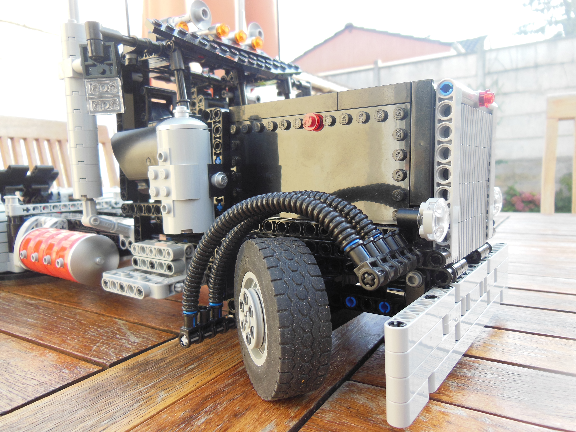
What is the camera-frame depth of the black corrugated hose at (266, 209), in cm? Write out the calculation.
Edge pixels: (183, 296), (363, 243)
Real span across the line of sight ≈ 7.3 cm
Span in the image = √((363 − 183)² + (296 − 243)²) = 188 px
Focal length ≈ 420 px
Distance = focal length × real span / span in the image = 420 × 7.3 / 188 = 16.3 cm
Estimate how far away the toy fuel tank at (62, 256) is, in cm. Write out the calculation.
Edge pixels: (19, 245), (118, 265)
Real span across the line of sight ≈ 6.7 cm
Span in the image = √((118 − 19)² + (265 − 245)²) = 101 px
Distance = focal length × real span / span in the image = 420 × 6.7 / 101 = 27.9 cm
